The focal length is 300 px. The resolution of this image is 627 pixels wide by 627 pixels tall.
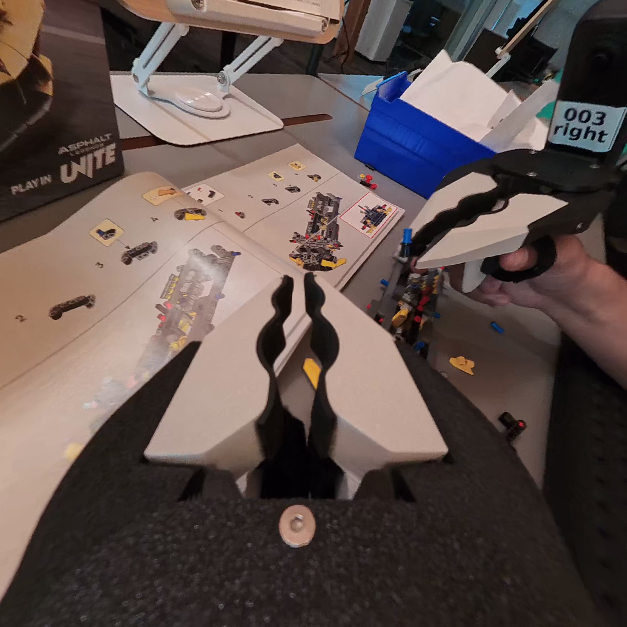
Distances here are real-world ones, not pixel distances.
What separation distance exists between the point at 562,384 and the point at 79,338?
427mm

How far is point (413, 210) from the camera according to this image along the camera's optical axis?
0.472 m

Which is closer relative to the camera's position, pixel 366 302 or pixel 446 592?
pixel 446 592

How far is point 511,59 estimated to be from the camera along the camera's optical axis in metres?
3.431

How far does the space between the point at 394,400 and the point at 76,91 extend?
0.996 feet

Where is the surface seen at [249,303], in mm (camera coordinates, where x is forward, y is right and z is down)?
(115, -25, -4)

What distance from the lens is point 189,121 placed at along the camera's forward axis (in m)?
0.395

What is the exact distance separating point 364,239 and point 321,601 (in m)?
0.358

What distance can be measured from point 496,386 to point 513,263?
15.7 centimetres

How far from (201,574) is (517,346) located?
15.49 inches

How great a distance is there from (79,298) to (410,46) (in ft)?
21.870

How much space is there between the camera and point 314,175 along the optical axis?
425 mm

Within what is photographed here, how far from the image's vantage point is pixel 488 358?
32.1cm

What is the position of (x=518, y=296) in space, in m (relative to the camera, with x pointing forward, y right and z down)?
(0.283, 0.184, -0.016)

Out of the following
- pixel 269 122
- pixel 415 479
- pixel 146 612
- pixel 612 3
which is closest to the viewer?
pixel 146 612

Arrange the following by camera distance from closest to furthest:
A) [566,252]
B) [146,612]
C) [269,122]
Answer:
[146,612] → [566,252] → [269,122]

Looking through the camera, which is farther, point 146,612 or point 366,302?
point 366,302

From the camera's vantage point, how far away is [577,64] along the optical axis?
0.627ft

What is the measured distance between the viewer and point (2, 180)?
0.203 metres

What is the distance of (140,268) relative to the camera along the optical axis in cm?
21.4

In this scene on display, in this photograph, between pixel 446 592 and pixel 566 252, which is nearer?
pixel 446 592

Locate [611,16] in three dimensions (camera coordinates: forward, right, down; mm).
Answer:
(167, 157, -157)

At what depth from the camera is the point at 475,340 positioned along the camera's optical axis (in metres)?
0.334
